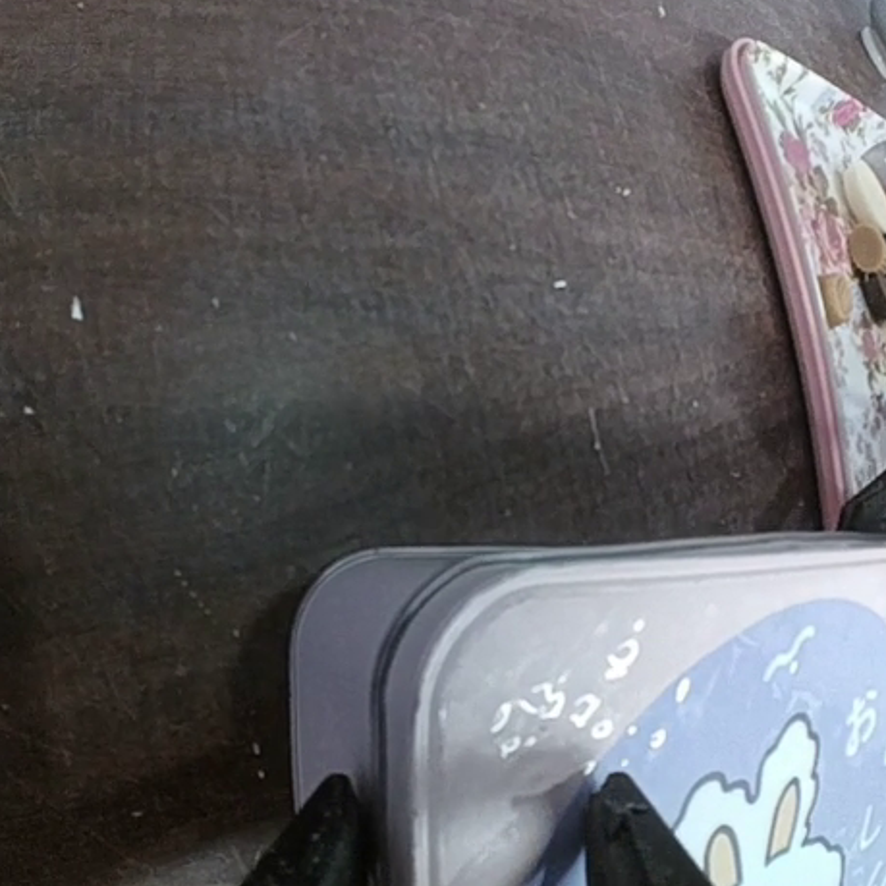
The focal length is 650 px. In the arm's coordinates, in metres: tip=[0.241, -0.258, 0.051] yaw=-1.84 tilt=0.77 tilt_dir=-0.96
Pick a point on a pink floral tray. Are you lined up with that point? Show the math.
Pink floral tray: at (802, 130)
Where the gripper would land, going straight down: (474, 805)
Error right in the image ≈ 0.203 m
Error up in the image ≈ 0.238 m
Image right, in the arm's axes = (cos(yaw), sin(yaw)) = (cos(-1.84), sin(-1.84)) = (-0.266, -0.964)
Image up, in the arm's axes = (-sin(yaw), cos(yaw)) = (0.964, -0.266)
Move = error right × image right + error up × image up = 0.203 × (-0.266, -0.964) + 0.238 × (0.964, -0.266) = (0.175, -0.259) m
Target = tip + move = (0.241, -0.258) + (0.175, -0.259) = (0.416, -0.517) m
Length of the move = √(0.175² + (-0.259)²) = 0.313 m
Lined up (within 0.02 m)? 0.313 ≥ 0.02, so no
